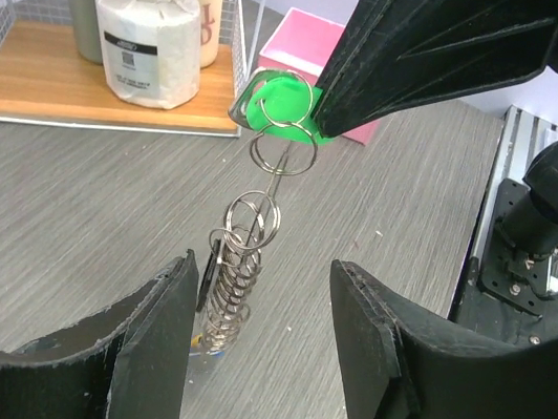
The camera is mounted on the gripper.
Length of the straight line joining pixel (530,333) and the green key @ (280,103)? Tell me briefly. Answer: approx 40 centimeters
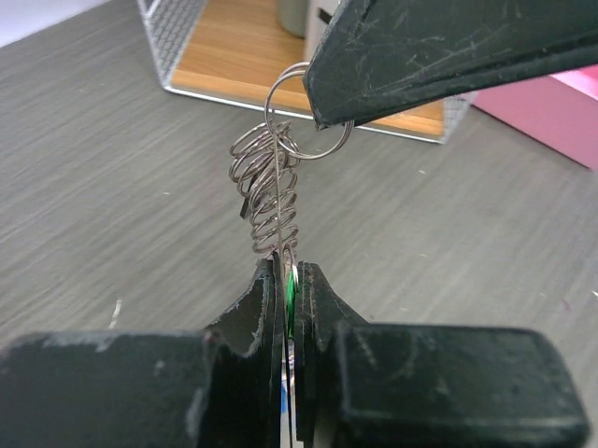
Length of the straight line joining pixel (548,210) and pixel (446,47)? Tell me briefly. Answer: approx 37 centimeters
